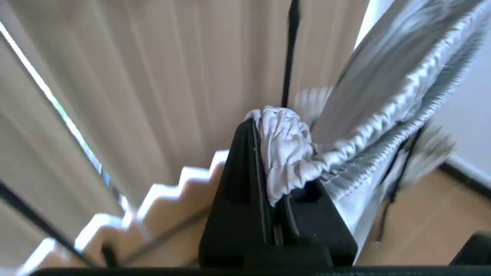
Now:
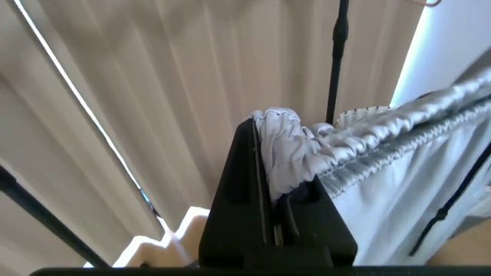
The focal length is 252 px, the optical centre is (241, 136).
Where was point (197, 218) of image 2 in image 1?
[161, 198]
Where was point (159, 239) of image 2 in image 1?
[120, 218]
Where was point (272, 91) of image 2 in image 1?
[233, 73]
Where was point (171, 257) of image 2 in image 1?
[133, 237]
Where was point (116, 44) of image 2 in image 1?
[72, 15]
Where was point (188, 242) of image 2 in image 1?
[151, 222]
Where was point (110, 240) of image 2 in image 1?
[67, 221]
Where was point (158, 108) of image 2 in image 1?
[118, 85]
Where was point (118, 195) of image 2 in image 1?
[76, 174]
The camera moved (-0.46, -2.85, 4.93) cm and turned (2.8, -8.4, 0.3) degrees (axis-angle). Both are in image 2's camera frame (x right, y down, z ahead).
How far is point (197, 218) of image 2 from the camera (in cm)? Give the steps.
Same point in image 1: (161, 198)
Lens distortion: small
With the camera's turn undone = (161, 198) rotated by (-2.8, 8.4, -0.3) degrees = (200, 209)
Disparity in y = 209 - 218 = -9 px, too small to triangulate
Depth: about 114.8 cm
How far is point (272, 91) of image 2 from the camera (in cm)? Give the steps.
Same point in image 1: (233, 73)
Lens distortion: small
With the camera's turn undone = (233, 73) rotated by (-2.8, 8.4, -0.3) degrees = (270, 86)
Disparity in y = 86 - 91 = -5 px, too small to triangulate
Depth: about 91.9 cm
